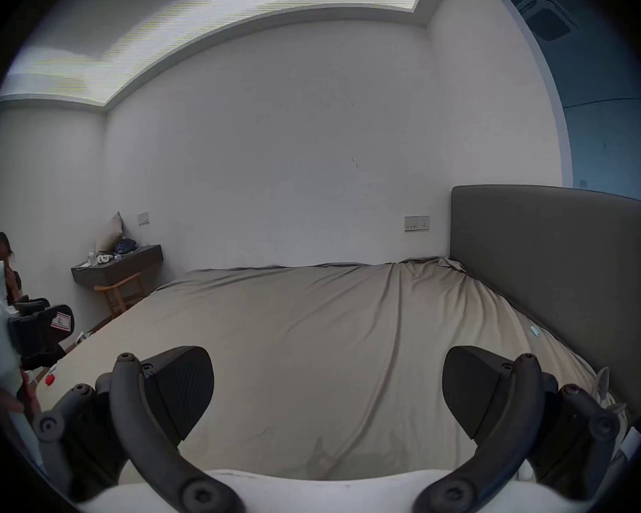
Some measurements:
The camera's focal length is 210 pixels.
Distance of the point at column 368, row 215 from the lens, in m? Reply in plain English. The distance between the lens and the point at column 368, row 215 is 1.251 m.
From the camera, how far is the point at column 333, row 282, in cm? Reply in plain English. The distance between the lens and the point at column 333, row 282 is 109.1 cm.
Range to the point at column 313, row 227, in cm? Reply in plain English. The estimated depth of the point at column 313, row 227 from the camera is 130.3 cm.
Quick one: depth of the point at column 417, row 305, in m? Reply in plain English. Seen from the camera, the point at column 417, row 305 lies at a depth of 0.776 m.
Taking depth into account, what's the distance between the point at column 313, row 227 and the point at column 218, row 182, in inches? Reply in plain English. The distance separating the point at column 313, row 227 and the point at column 218, row 182 is roughly 28.9 in.
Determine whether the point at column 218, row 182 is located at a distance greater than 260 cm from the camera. No
